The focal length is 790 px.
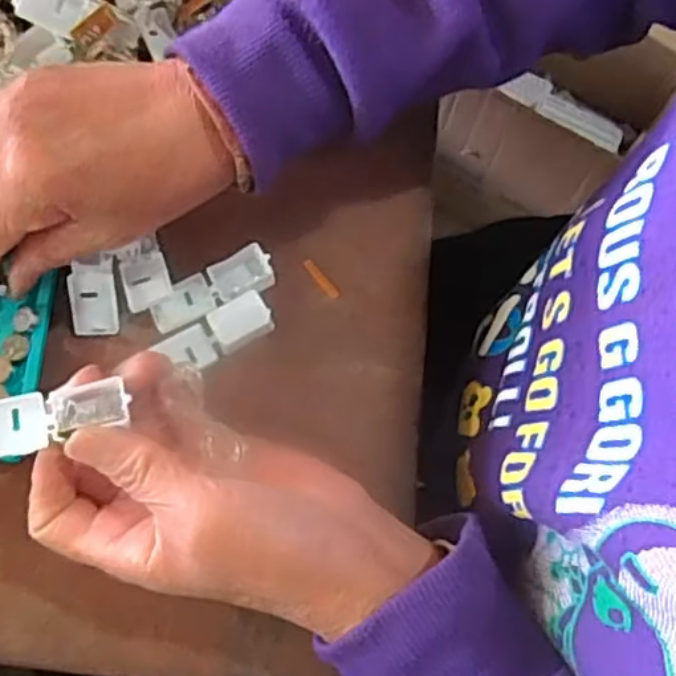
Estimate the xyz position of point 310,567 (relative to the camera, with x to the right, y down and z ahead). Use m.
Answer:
(-0.010, 0.076, 0.262)

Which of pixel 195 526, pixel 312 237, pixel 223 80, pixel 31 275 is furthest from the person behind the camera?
pixel 312 237

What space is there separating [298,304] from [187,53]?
0.374 ft

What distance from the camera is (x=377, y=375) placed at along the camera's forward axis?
34.3 cm

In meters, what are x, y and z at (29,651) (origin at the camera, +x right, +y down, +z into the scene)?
(-0.121, 0.123, 0.302)

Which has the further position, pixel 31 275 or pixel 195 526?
pixel 31 275

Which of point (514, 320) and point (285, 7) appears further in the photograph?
point (514, 320)

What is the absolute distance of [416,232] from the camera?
362mm

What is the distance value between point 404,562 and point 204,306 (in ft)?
0.445

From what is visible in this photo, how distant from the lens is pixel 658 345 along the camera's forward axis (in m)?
0.252

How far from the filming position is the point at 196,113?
283 mm

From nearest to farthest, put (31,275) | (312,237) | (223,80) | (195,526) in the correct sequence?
(195,526) → (223,80) → (31,275) → (312,237)

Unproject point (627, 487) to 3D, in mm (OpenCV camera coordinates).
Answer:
(86, 45, 245)

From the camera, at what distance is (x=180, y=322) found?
33.8 cm

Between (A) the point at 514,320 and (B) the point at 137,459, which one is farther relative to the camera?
(A) the point at 514,320

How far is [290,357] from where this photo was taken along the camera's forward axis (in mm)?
339

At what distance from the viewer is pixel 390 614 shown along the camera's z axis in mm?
263

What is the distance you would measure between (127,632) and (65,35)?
25.6 cm

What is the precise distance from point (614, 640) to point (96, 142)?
0.236m

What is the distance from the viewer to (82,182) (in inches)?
10.88

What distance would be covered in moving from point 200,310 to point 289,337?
4.0 cm

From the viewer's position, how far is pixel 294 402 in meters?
0.333
